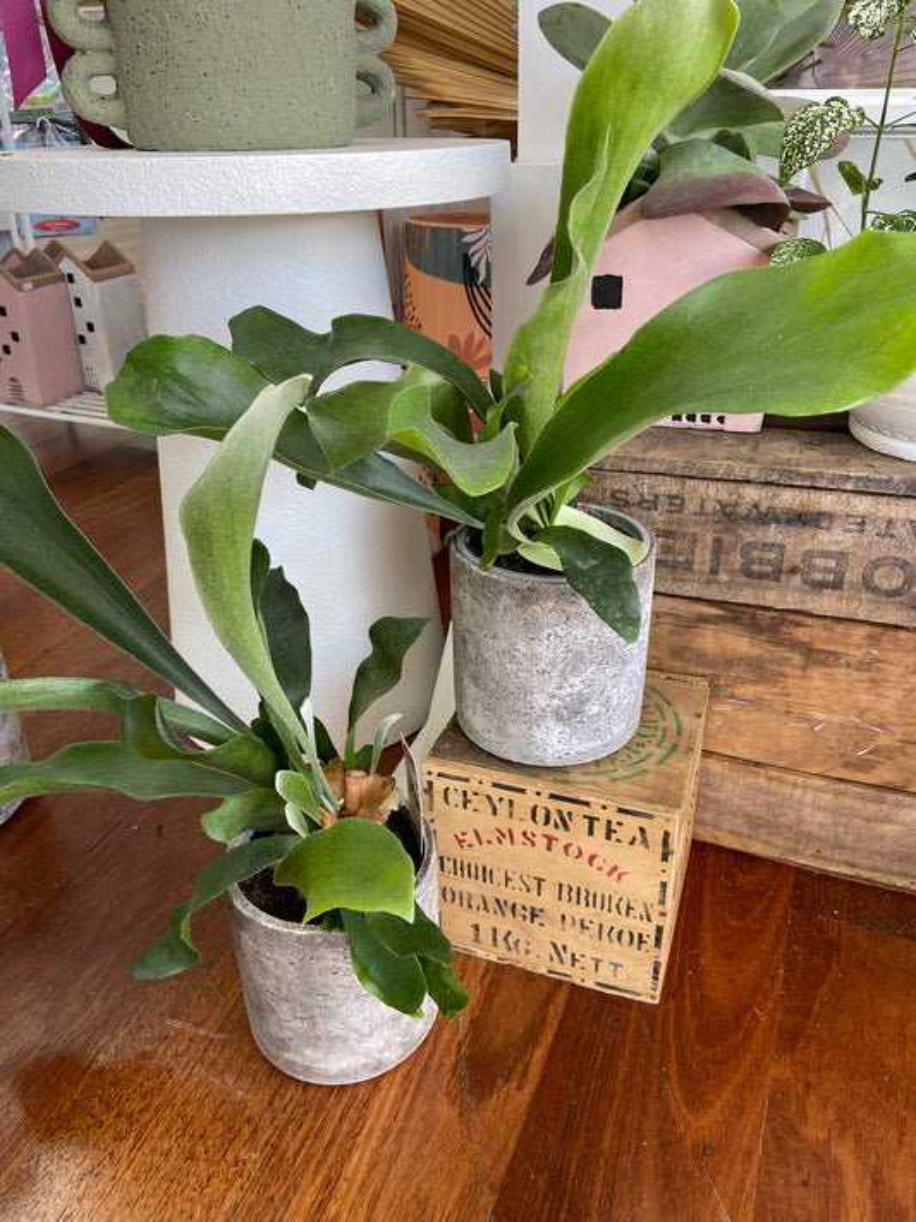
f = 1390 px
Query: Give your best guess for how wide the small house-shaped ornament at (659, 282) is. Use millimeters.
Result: approximately 179 mm
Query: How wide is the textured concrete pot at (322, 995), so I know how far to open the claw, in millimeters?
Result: approximately 151 mm
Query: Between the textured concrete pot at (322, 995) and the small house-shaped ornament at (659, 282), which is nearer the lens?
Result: the textured concrete pot
